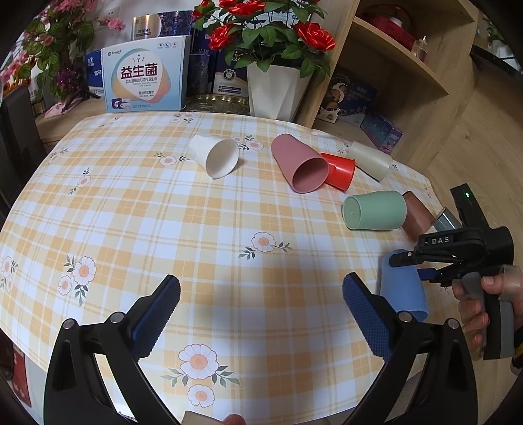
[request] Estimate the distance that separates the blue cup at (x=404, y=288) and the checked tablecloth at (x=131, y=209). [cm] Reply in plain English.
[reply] As the crow flies, the blue cup at (x=404, y=288) to the checked tablecloth at (x=131, y=209) is 38 centimeters.
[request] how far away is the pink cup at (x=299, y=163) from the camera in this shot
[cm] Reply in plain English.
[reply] From where the picture was taken, the pink cup at (x=299, y=163) is about 28 centimeters away.
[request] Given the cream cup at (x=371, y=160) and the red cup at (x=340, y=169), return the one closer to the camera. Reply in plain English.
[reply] Comparing how far the cream cup at (x=371, y=160) and the red cup at (x=340, y=169) are from the camera, the nearer is the red cup.
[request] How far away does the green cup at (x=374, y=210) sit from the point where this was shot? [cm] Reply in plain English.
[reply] The distance between the lens and the green cup at (x=374, y=210) is 27 centimeters.
